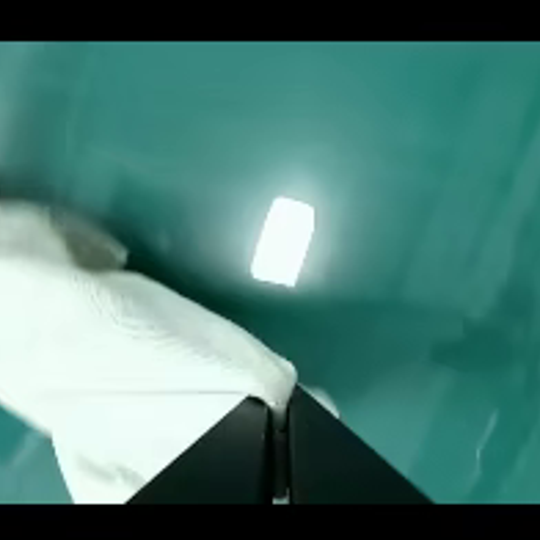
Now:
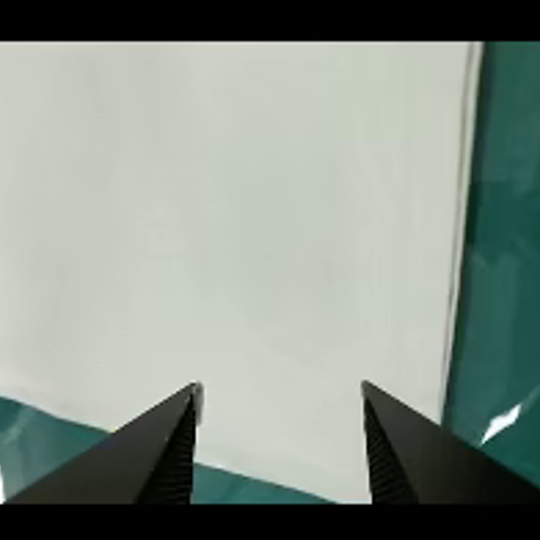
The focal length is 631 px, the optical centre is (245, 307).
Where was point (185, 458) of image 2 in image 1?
on the gripper
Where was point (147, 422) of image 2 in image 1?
on the gripper
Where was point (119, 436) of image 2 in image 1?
on the gripper
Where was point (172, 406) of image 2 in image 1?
on the gripper
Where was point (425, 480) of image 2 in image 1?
on the gripper
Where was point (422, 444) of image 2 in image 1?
on the gripper
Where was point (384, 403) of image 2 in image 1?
on the gripper
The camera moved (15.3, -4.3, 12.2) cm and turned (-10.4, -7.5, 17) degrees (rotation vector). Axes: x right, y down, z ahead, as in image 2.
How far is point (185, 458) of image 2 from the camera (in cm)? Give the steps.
Match in image 1: it moves with the camera, so can't triangulate
Depth by eye ≈ 15.0 cm
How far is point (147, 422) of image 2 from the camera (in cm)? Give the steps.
Match in image 1: it moves with the camera, so can't triangulate
Depth by eye ≈ 13.8 cm
